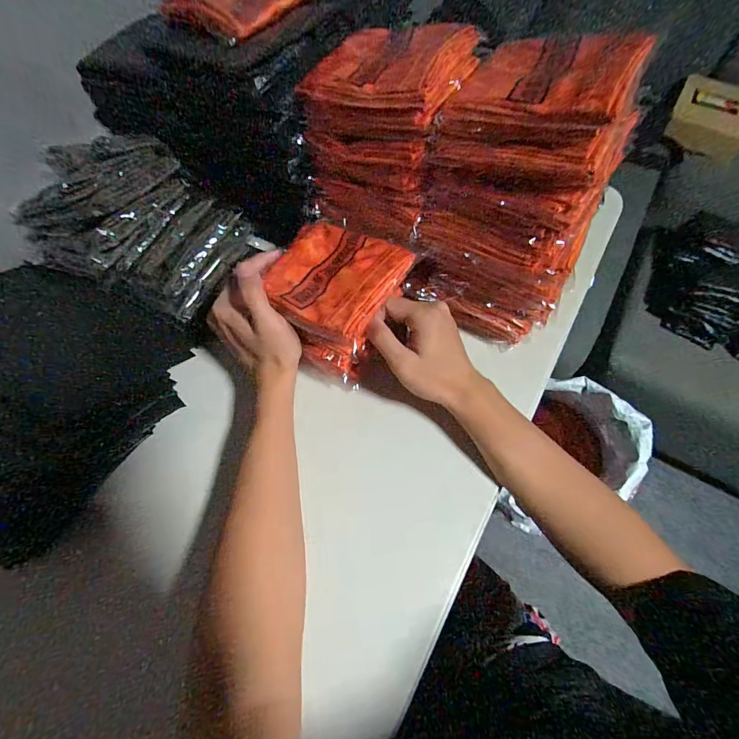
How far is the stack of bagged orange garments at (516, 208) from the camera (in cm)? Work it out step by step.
Edge pixels: (615, 33), (478, 337)
Actual size ≈ 32.0 cm
Size in the image = √((615 - 478)² + (337 - 33)²) = 333 px
Focal length ≈ 390 px
Distance from the camera = focal length × actual size / size in the image = 390 × 32.0 / 333 = 37.5 cm
